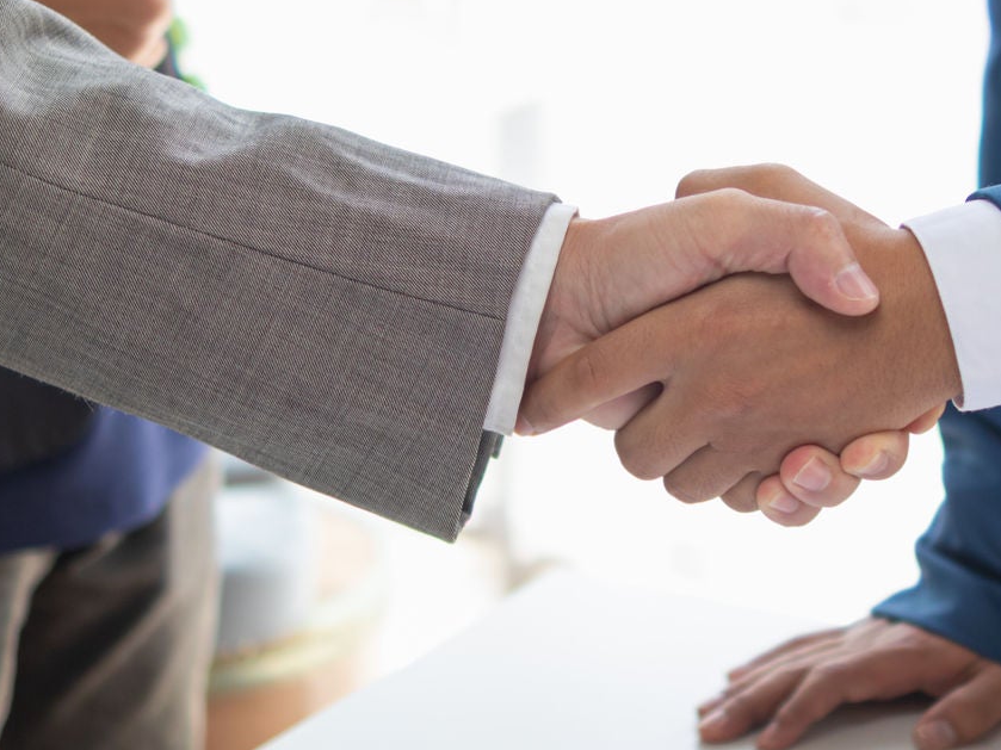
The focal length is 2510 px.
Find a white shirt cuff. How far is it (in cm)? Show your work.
Location: (526, 320)
Opposite edges: (494, 433), (557, 203)
Apparent span = sqrt((557 - 494)^2 + (433 - 203)^2) = 238 px
Physical span ≈ 10.2 cm
Distance from the camera = focal length * physical span / apparent span = 2510 * 10.2 / 238 = 107.6 cm
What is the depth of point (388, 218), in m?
1.077
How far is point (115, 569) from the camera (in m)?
1.588
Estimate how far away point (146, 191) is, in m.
1.052
